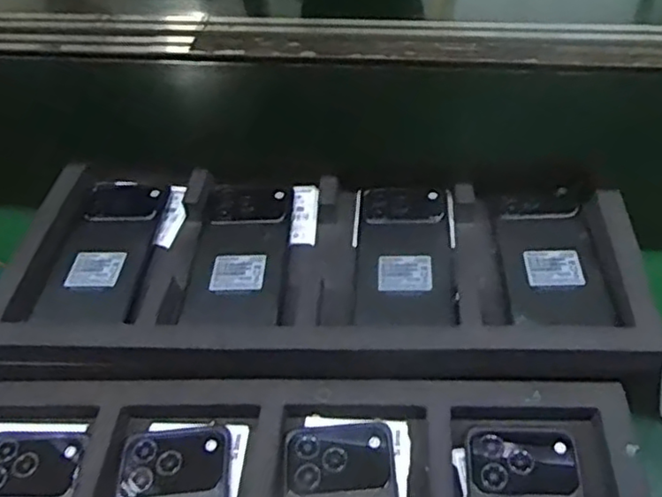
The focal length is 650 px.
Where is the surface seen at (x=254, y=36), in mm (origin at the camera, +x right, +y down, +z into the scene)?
(-105, -294, 909)

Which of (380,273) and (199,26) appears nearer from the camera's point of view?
(380,273)

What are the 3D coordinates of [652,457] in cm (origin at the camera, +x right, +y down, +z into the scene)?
(23.9, 15.5, 47.1)

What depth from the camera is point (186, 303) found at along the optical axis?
1.627ft

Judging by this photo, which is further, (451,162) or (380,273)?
(451,162)

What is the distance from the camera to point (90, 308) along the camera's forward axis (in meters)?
0.50

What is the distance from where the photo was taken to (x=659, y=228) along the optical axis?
75.4 centimetres

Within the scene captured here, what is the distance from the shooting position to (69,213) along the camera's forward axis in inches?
22.22

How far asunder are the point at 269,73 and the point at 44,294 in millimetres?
483

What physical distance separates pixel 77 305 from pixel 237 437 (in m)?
0.16

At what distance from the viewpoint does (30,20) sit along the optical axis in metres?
0.96

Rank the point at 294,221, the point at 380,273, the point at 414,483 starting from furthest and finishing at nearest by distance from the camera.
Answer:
the point at 294,221, the point at 380,273, the point at 414,483

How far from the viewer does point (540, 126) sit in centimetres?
82.2

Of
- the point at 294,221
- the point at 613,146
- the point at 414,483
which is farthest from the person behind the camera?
the point at 613,146

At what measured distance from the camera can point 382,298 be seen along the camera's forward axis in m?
0.49

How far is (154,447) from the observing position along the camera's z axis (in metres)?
0.45

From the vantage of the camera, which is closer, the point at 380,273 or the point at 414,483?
the point at 414,483

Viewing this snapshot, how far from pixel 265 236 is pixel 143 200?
4.83 inches

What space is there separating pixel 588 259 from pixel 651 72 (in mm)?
418

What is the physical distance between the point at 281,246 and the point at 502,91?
452mm

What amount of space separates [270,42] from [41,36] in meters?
0.32

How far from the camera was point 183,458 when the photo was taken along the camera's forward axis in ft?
1.47

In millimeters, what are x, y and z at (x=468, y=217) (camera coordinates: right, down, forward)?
(116, -26, 540)
